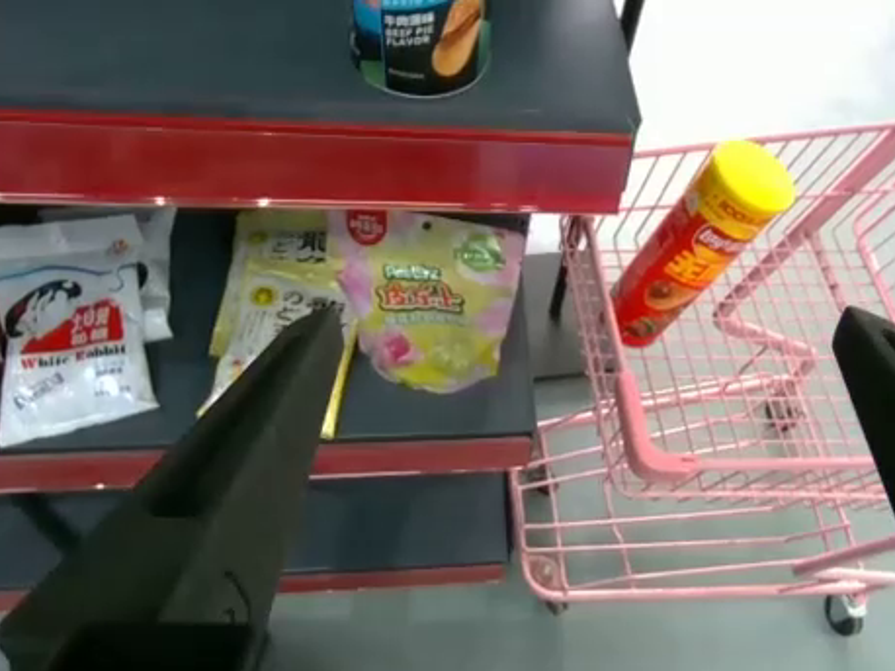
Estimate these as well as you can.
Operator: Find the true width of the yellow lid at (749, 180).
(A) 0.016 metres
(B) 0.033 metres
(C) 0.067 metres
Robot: C
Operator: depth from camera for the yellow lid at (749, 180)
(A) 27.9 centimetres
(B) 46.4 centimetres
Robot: B
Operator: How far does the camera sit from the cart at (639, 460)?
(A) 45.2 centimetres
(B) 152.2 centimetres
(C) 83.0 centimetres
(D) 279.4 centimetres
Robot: A
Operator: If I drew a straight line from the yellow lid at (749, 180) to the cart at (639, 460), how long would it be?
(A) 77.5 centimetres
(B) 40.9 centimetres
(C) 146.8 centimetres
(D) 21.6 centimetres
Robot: D
